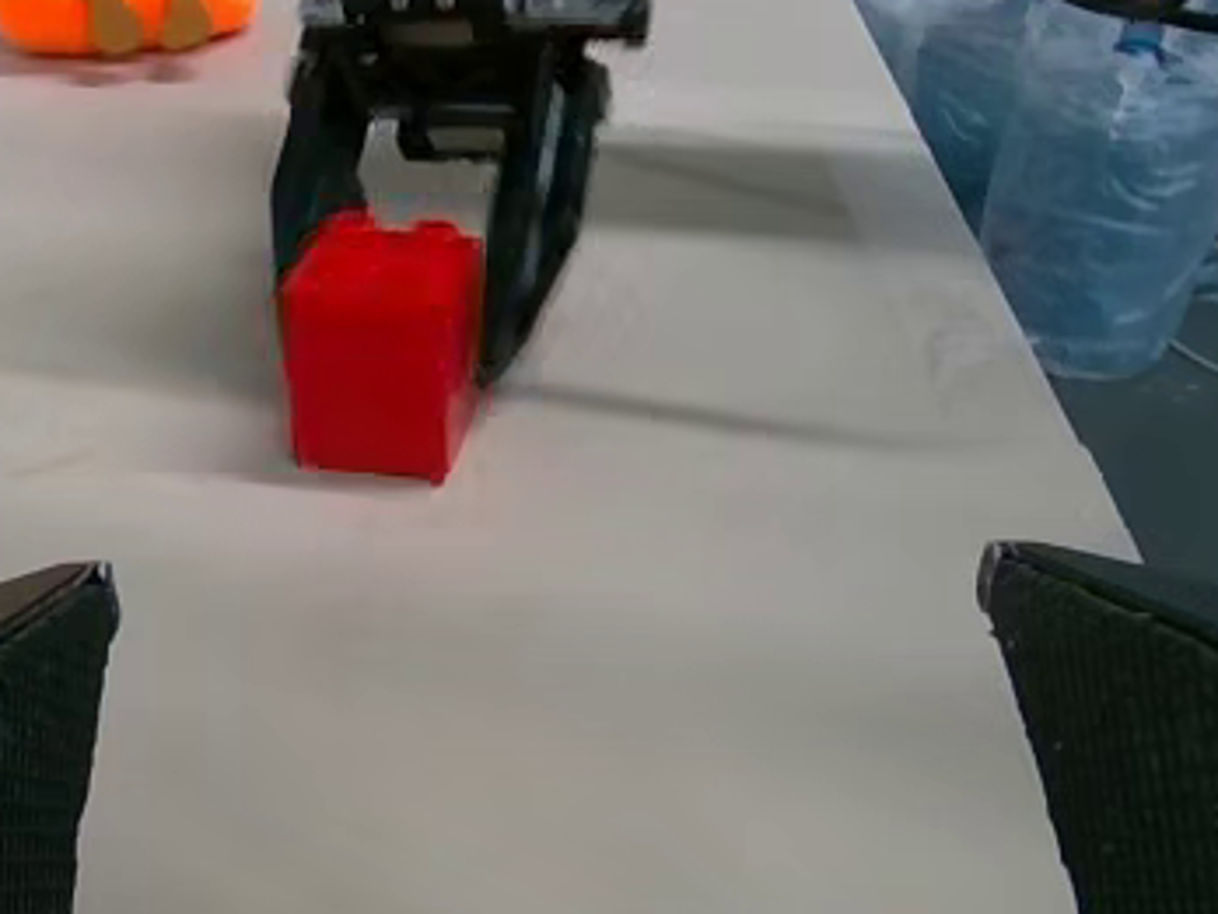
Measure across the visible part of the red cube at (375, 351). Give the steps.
Real size ≈ 4.6 cm
Edge pixels: (363, 470), (388, 226)
Size in the image = √((388 - 363)² + (470 - 226)²) = 245 px
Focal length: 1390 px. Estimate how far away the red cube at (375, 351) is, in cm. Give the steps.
Depth = focal length × real size / size in the image = 1390 × 4.6 / 245 = 26.1 cm
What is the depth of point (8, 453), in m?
0.278
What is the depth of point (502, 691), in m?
0.216
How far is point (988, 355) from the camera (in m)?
0.306
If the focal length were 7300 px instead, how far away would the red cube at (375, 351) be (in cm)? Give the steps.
Depth = focal length × real size / size in the image = 7300 × 4.6 / 245 = 137.1 cm
